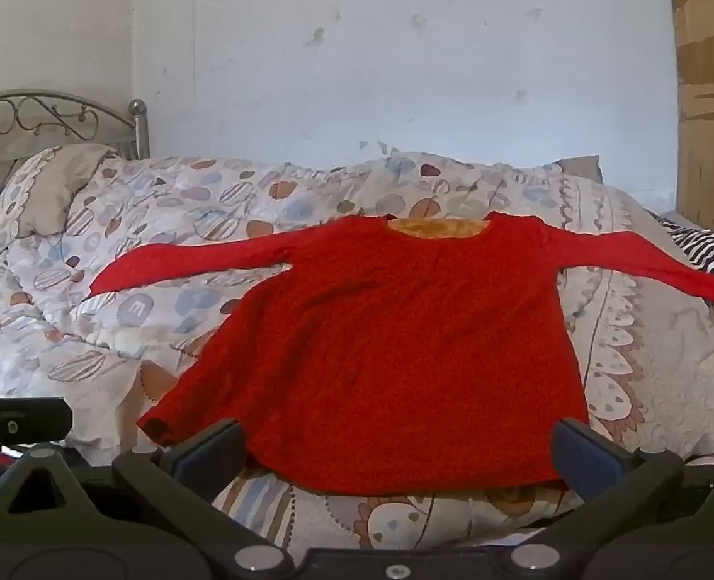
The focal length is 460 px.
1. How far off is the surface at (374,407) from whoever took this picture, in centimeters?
32.0 centimeters
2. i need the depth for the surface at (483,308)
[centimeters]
43.4 centimeters
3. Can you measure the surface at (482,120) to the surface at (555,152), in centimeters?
29.0 centimeters
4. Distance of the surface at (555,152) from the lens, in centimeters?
155.1 centimeters
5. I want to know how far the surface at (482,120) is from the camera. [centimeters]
160.0 centimeters
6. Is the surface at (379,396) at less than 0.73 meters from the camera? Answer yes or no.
Yes
